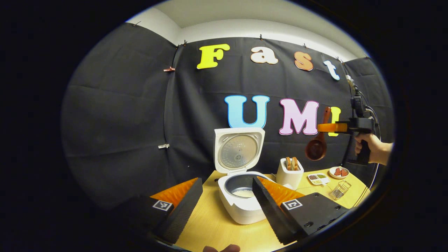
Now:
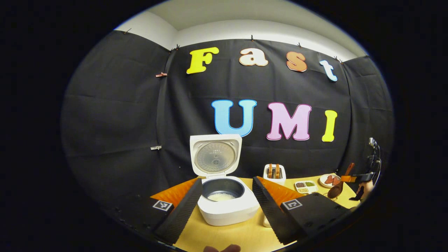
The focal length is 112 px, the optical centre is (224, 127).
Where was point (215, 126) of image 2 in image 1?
[228, 121]
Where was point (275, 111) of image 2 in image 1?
[287, 106]
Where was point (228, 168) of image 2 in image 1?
[249, 163]
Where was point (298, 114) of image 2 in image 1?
[307, 110]
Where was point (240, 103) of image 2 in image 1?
[254, 98]
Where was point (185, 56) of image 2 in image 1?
[194, 52]
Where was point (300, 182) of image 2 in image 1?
[312, 175]
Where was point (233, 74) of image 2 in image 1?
[245, 70]
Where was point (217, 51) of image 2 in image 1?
[228, 47]
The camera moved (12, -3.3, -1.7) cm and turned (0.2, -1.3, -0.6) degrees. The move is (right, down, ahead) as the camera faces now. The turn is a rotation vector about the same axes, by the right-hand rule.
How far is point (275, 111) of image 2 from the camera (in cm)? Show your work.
Same point in image 1: (287, 106)
Lens distortion: too large to triangulate
Depth ≈ 74.4 cm
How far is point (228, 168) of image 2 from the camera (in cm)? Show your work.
Same point in image 1: (249, 163)
Lens distortion: too large to triangulate
Depth ≈ 57.1 cm
